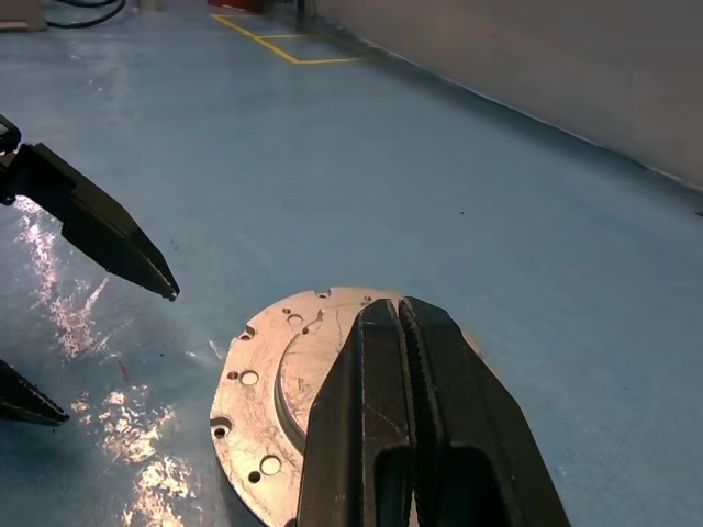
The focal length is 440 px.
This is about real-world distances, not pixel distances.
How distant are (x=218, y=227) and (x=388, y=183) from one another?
0.490 ft

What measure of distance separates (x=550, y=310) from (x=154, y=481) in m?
0.218

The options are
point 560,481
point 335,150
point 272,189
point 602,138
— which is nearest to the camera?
point 560,481

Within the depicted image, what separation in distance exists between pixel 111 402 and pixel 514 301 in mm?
213

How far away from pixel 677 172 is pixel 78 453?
553 millimetres

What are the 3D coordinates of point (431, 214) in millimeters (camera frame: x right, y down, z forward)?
(63, -38, 326)

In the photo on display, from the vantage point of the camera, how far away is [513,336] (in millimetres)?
231

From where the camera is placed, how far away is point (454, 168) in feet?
1.327

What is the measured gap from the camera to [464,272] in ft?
0.890

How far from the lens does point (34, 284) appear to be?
0.215 metres

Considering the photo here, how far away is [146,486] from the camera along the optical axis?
0.480 ft

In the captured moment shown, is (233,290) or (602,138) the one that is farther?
(602,138)

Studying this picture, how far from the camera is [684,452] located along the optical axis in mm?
182

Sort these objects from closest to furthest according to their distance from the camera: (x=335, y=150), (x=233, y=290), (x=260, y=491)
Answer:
1. (x=260, y=491)
2. (x=233, y=290)
3. (x=335, y=150)

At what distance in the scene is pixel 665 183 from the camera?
0.438m

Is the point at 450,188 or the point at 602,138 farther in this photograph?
the point at 602,138

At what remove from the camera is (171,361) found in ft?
0.619

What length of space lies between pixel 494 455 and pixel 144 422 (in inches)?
5.84

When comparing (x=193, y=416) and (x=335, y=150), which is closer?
(x=193, y=416)

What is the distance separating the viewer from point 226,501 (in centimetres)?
14.7

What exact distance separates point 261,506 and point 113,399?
8.6 cm

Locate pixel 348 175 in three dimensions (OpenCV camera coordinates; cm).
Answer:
(0.1, -7.5, 36.3)

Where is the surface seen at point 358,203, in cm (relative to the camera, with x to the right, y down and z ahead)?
(0.9, -4.6, 32.6)
